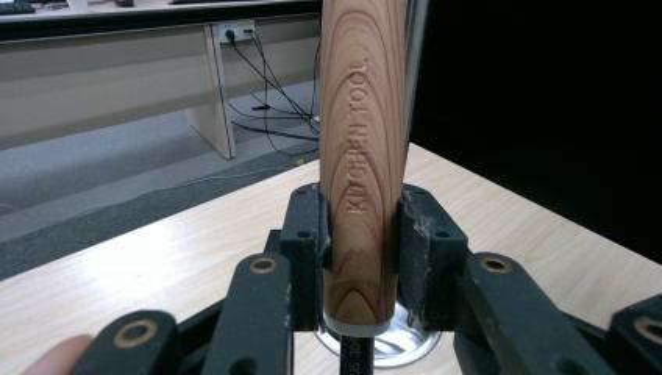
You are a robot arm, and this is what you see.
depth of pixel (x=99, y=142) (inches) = 76
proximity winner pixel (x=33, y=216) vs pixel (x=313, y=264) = pixel (x=313, y=264)
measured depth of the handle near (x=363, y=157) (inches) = 4
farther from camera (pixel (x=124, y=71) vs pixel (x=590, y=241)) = pixel (x=124, y=71)
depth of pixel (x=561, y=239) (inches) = 19
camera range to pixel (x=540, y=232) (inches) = 19
